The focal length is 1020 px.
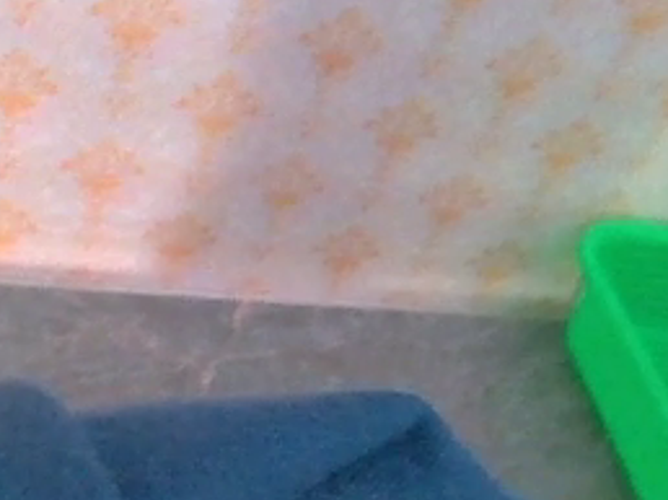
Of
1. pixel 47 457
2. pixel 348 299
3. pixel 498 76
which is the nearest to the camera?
pixel 47 457

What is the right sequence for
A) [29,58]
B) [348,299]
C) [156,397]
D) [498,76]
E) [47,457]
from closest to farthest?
[47,457]
[29,58]
[156,397]
[498,76]
[348,299]

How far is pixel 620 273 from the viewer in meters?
0.903

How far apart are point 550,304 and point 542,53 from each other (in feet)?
0.873

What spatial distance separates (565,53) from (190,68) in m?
0.270

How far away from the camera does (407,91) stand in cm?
75.7

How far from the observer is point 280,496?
8.8 cm

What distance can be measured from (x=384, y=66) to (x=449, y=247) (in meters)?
0.201

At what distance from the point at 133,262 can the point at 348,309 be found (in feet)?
0.604

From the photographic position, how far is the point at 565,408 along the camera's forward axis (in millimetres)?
859

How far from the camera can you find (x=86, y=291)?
0.776 metres

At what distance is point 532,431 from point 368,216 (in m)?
0.215

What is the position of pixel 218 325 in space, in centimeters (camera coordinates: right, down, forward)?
(-9.1, 5.9, 79.7)

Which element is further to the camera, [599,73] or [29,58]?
[599,73]

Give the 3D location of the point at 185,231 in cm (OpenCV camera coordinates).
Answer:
(-11.7, -1.4, 79.5)

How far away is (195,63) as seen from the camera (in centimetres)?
69.5

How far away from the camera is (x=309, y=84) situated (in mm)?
731

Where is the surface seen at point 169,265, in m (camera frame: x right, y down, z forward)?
(-0.132, 0.013, 0.813)

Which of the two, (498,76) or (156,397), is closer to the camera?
(156,397)

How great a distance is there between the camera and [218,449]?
0.088 m

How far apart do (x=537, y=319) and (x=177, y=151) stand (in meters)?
0.373

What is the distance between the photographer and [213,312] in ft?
2.641

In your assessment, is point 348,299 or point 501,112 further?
point 348,299
